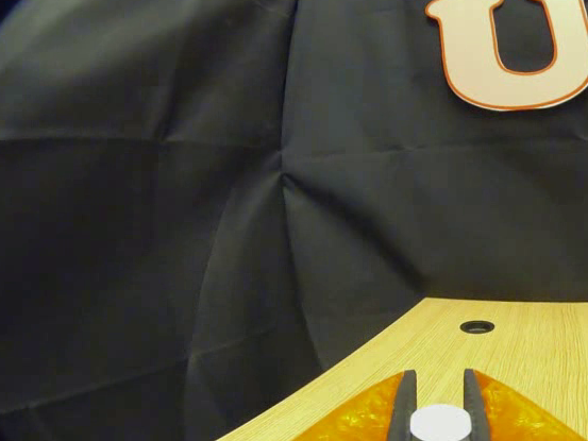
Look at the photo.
Can you tell how far the wooden table at (558, 358) is from the camera?
29 centimetres
Work out whether point (345, 253) or the white teacup lid at (440, 434) is the more distant one.
Point (345, 253)
Nearer to camera: point (422, 199), or point (148, 270)?
Point (148, 270)
is point (419, 14) more distant from the lens than point (583, 332)
Answer yes or no.
Yes
How far back from the lens is point (553, 62)?
38 centimetres
How far away does point (297, 192) sit from the point where this was shot?
72 centimetres
